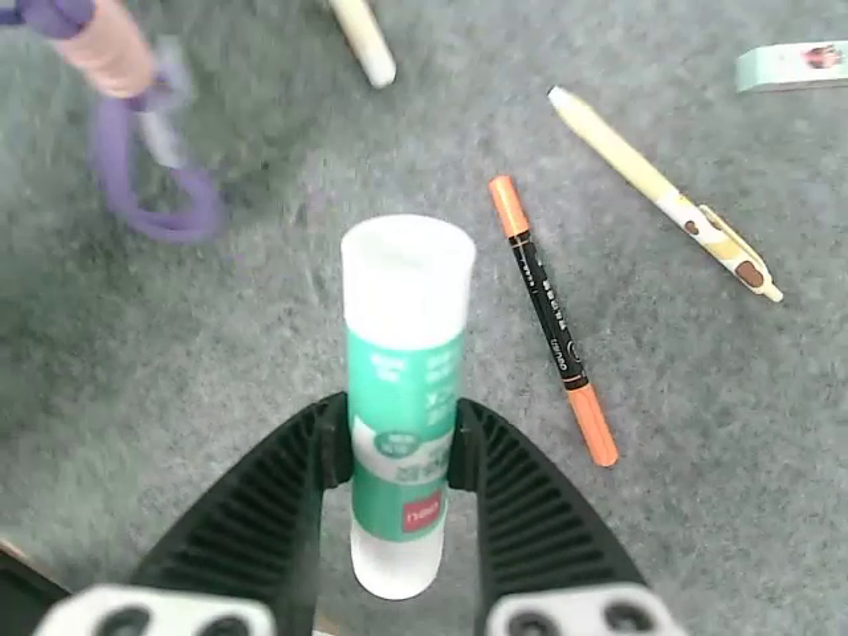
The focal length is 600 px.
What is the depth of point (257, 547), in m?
0.086
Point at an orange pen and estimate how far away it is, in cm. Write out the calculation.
Pixel: (551, 319)
Edge pixels: (496, 176), (609, 465)
Span in the image = sqrt((609 - 496)^2 + (465 - 176)^2) = 310 px
True span: about 13.9 cm
Distance from the camera = focal length * true span / span in the image = 600 * 13.9 / 310 = 26.9 cm
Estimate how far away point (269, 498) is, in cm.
9.7
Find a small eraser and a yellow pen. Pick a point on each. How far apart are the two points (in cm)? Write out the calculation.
Small eraser: pixel (793, 64), depth: about 25.9 cm
Yellow pen: pixel (664, 192), depth: about 26.5 cm
Difference across the image: about 7.7 cm
Depth difference = 26.5 - 25.9 = 0.6 cm
Distance = sqrt(difference across the image^2 + depth difference^2) = sqrt(7.7^2 + 0.6^2) = 7.7 cm
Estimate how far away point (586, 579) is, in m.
0.083
